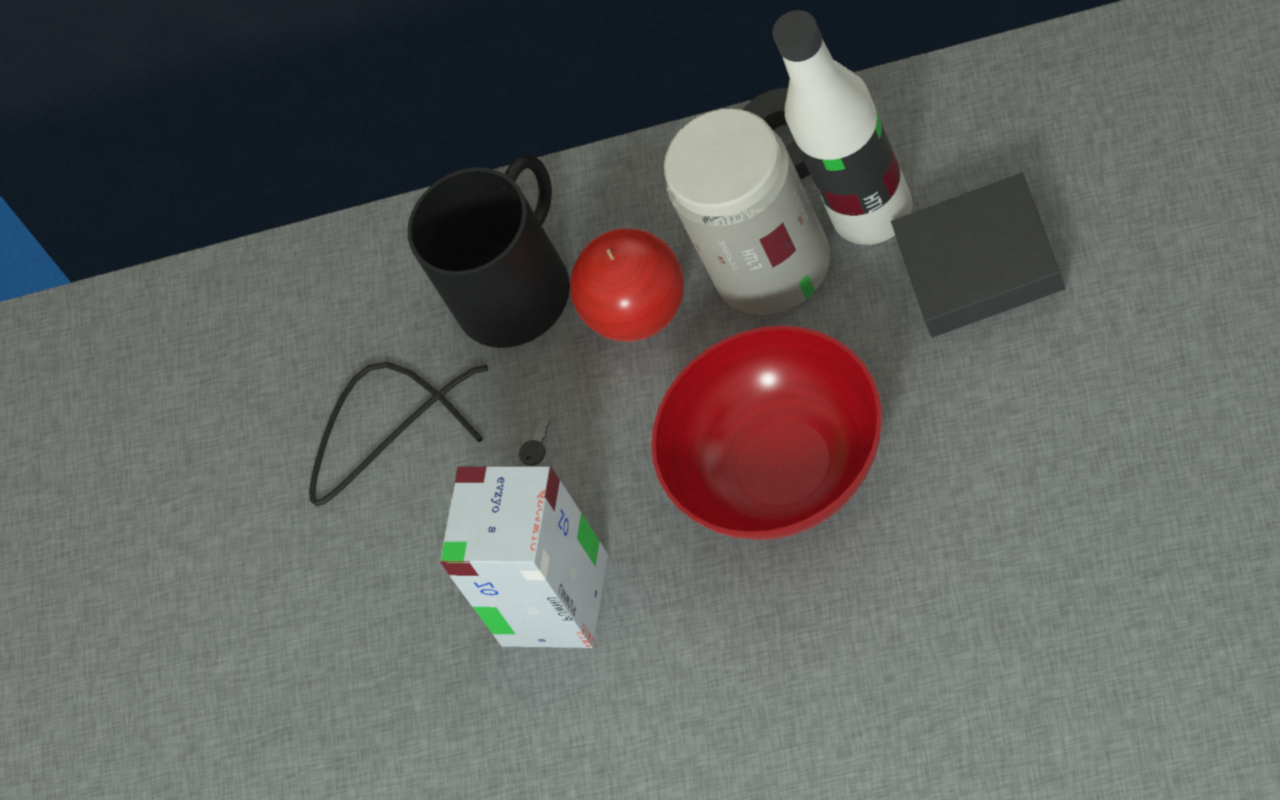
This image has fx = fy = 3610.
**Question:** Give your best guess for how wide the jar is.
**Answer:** Close to 0.08m.

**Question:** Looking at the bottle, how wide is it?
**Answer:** It measures about 0.06m.

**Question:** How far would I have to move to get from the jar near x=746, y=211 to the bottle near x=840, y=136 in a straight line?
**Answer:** I get 0.08m.

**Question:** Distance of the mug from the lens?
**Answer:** Maybe 2.65m.

